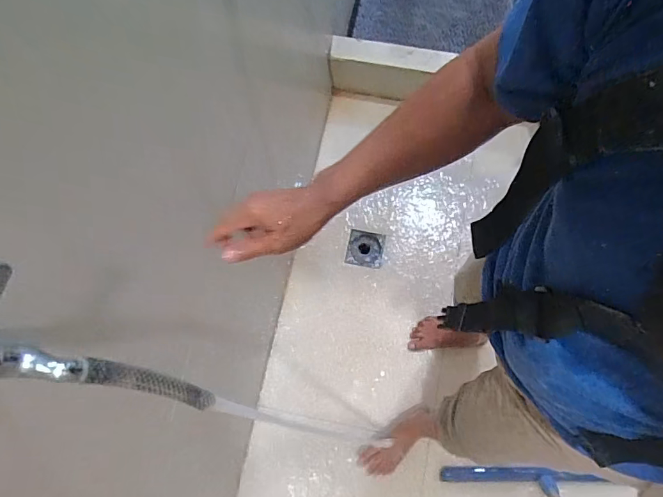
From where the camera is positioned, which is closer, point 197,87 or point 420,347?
point 420,347

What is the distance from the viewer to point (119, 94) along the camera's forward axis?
1.436m

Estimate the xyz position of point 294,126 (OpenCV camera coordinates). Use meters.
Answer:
(-0.137, -0.463, 1.671)

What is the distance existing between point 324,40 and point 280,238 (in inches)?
45.61

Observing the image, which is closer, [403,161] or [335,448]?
[403,161]

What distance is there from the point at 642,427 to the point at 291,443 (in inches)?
43.81

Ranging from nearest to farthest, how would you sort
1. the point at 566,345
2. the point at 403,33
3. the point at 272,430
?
1. the point at 566,345
2. the point at 272,430
3. the point at 403,33

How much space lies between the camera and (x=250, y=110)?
5.178 feet

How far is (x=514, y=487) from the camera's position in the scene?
1246 millimetres

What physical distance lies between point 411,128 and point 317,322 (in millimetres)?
987

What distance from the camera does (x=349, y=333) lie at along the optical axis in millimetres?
1366

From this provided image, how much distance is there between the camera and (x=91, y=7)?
1191 mm

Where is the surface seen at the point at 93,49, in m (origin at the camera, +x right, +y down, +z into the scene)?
(-0.685, -0.576, 1.318)

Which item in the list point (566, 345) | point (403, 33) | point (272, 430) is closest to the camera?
point (566, 345)

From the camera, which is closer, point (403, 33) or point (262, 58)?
point (262, 58)

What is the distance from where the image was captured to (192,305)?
4.392ft

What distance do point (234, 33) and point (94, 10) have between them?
1.161 ft

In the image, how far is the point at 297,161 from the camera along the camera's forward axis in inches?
70.95

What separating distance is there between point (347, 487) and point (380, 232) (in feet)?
2.558

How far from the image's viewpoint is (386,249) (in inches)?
56.36

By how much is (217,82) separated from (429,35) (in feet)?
2.509

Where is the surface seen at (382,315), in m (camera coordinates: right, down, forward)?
(0.163, 0.213, 1.372)

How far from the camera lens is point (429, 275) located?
139.6 cm
